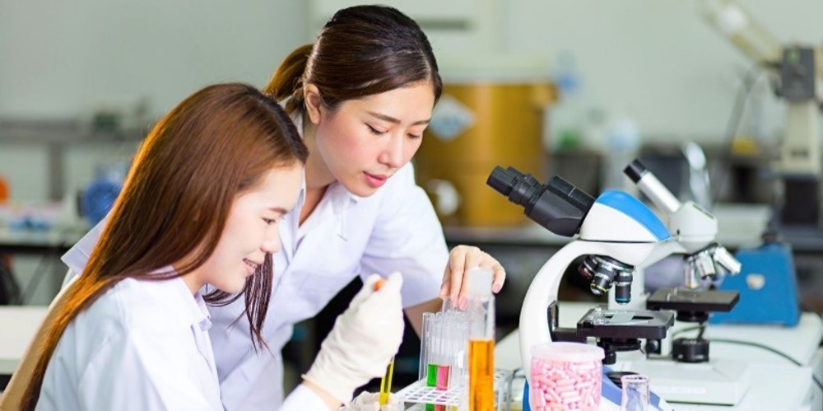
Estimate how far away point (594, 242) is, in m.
1.602
